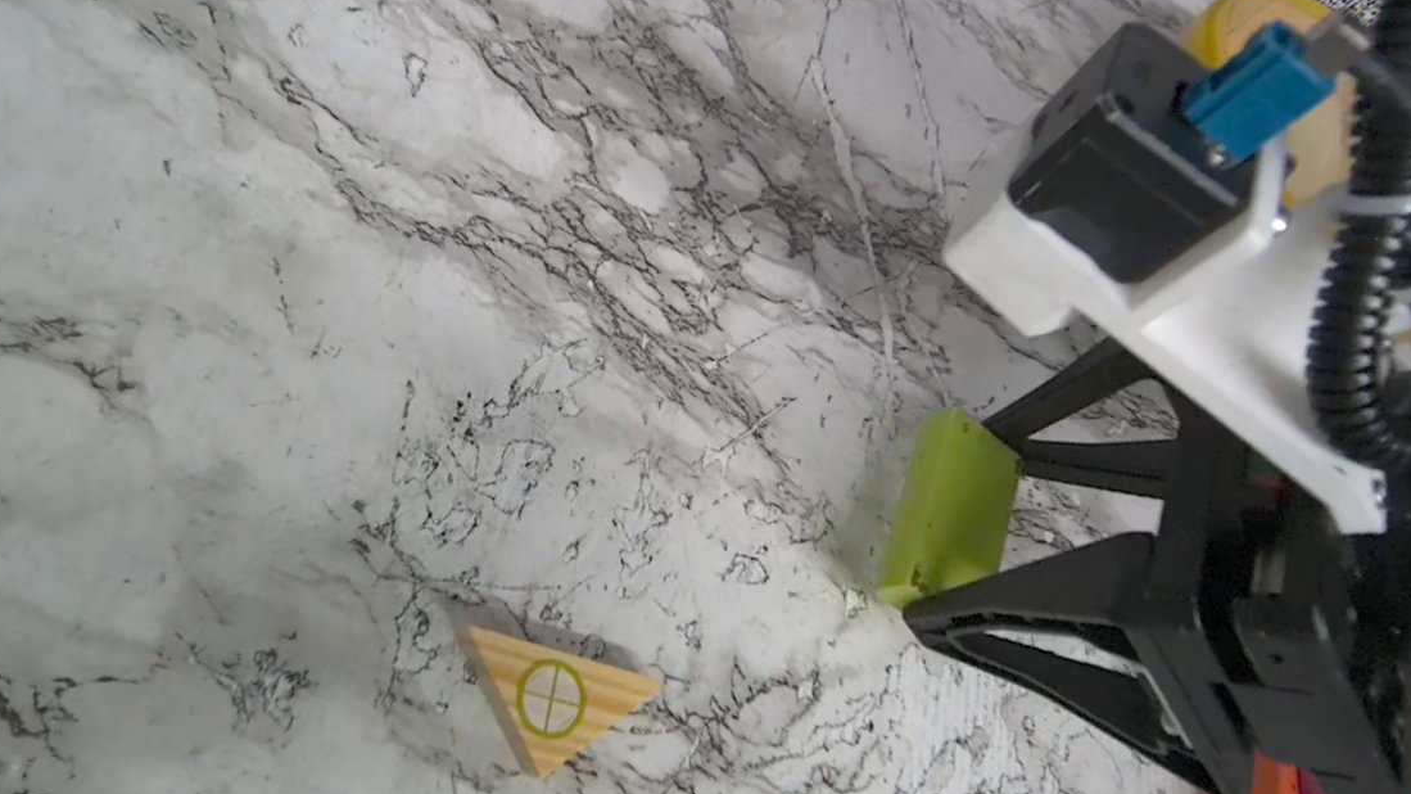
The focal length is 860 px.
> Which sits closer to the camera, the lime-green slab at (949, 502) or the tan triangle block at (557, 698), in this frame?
The tan triangle block.
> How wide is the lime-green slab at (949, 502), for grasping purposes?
3.2 centimetres.
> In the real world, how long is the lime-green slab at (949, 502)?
5.3 centimetres.
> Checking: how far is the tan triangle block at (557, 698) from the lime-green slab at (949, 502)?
12.6 centimetres.
